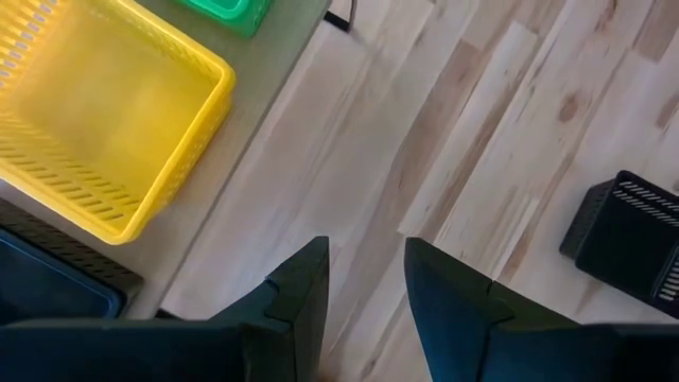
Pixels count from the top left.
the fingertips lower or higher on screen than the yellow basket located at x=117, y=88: lower
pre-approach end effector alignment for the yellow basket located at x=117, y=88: left by 171 mm, then up by 43 mm
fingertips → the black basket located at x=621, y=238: 438 mm
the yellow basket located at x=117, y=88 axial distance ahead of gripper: 157 mm
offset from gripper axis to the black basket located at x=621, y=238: right by 321 mm, then down by 132 mm
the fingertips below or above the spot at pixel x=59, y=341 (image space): above
